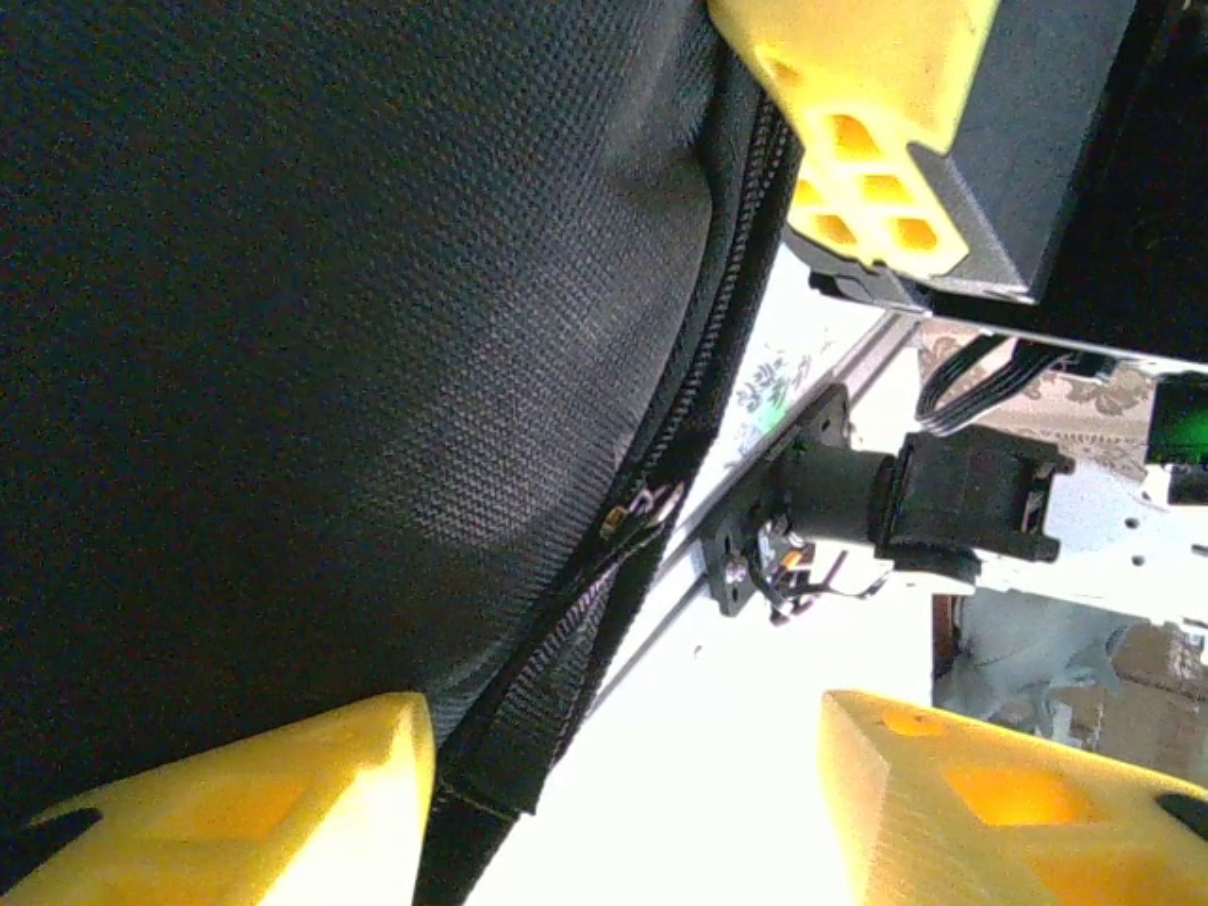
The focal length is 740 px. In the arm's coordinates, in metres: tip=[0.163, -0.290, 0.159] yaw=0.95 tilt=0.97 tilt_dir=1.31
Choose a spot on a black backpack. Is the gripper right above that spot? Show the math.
Black backpack: at (384, 287)
Where the gripper would land: (522, 685)
Gap right in the picture ≈ -0.025 m
Gap up in the picture ≈ 0.054 m
Picture right, in the arm's axes = (cos(yaw), sin(yaw)) = (cos(0.95), sin(0.95)) = (0.582, 0.813)
Picture up, in the arm's axes = (-sin(yaw), cos(yaw)) = (-0.813, 0.582)
Move = gap right × picture right + gap up × picture up = -0.025 × (0.582, 0.813) + 0.054 × (-0.813, 0.582) = (-0.058, 0.011) m
Goal = tip + move = (0.163, -0.290) + (-0.058, 0.011) = (0.105, -0.279) m
Length of the move = √((-0.058)² + 0.011²) = 0.059 m
Lined up (within 0.02 m)? 0.059 ≥ 0.02, so no
